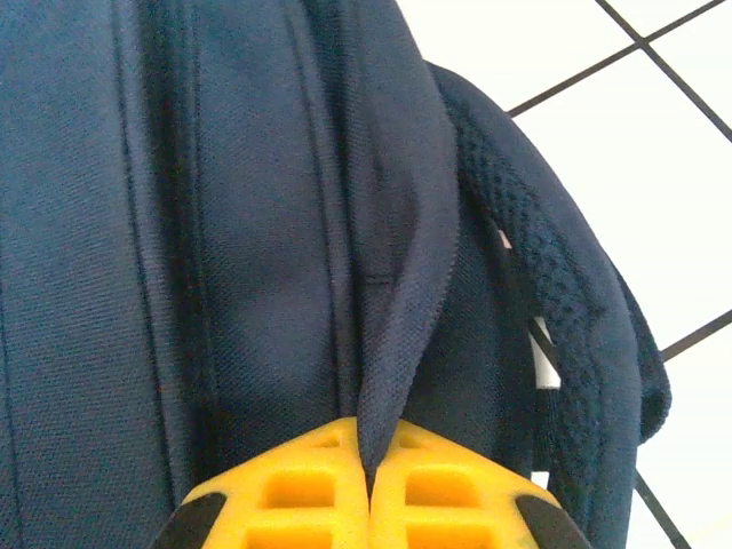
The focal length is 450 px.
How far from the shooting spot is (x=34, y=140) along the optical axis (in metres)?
0.11

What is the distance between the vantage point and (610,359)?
0.09 meters

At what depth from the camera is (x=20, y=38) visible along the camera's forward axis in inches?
4.73

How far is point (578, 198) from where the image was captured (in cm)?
16.1

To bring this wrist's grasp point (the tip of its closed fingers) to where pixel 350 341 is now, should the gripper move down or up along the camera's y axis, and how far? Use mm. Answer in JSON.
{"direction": "up", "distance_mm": 19}

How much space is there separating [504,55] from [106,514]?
198mm

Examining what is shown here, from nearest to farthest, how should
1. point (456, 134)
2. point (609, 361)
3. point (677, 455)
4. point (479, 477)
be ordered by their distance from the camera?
point (479, 477)
point (609, 361)
point (456, 134)
point (677, 455)

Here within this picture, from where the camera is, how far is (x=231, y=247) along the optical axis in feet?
0.36

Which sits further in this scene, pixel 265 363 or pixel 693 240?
pixel 693 240

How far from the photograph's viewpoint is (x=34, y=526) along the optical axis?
0.327 ft

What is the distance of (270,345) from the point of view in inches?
4.22

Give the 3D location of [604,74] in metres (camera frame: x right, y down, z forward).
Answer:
(0.093, -0.078, 0.173)

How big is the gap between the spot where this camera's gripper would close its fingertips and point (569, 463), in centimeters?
4.4

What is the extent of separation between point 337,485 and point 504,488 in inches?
0.96

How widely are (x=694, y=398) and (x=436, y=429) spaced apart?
8.5cm

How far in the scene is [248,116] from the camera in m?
0.12

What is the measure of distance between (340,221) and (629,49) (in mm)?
149

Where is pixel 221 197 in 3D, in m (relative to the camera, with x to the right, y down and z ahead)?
(-0.035, -0.020, 0.111)

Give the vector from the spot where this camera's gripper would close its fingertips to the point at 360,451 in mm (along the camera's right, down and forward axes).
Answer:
(-2, -5, -18)

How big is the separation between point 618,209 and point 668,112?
0.147 feet

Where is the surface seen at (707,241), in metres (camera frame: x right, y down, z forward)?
(0.117, -0.012, 0.152)

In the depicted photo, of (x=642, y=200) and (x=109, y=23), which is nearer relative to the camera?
(x=109, y=23)

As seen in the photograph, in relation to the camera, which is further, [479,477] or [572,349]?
[572,349]

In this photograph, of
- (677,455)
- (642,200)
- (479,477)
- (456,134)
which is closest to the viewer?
(479,477)

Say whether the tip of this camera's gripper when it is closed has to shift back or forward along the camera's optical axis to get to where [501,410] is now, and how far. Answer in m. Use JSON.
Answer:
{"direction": "forward", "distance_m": 0.035}

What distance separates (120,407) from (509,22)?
19.5 centimetres

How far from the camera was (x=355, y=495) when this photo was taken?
2.50 inches
